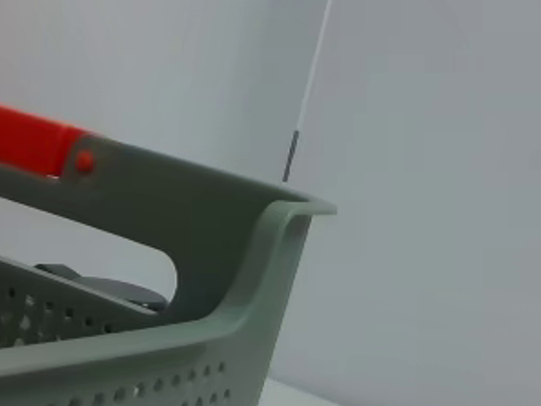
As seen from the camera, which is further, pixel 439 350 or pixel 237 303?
pixel 439 350

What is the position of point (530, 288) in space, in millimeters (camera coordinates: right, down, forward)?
(195, 64, 836)

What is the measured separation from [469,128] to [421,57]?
0.067m

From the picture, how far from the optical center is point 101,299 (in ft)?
1.447

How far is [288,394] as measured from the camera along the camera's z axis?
2.849 ft

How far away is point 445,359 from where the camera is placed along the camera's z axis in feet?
2.827

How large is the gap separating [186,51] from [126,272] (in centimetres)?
15.2

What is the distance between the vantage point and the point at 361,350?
0.888m

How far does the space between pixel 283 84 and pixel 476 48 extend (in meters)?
0.148

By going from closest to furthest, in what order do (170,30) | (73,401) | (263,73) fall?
(73,401) < (170,30) < (263,73)

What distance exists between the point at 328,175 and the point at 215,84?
0.505 ft

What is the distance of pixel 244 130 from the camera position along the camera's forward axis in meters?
0.838

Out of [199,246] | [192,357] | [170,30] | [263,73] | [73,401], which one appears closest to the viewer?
[73,401]

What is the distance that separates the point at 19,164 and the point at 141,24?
24.7 cm

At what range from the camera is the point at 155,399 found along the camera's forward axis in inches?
11.69

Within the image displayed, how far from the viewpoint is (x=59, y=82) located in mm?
633

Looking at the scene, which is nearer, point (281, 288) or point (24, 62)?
point (281, 288)

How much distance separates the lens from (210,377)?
1.072 feet

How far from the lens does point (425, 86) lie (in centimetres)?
86.6

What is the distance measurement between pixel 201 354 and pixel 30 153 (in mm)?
179

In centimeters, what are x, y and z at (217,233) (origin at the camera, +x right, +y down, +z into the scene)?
(-2.0, 1.2, 42.0)

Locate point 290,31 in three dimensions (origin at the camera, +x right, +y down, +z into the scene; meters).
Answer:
(0.015, -0.131, 0.860)

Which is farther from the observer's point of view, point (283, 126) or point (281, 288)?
point (283, 126)
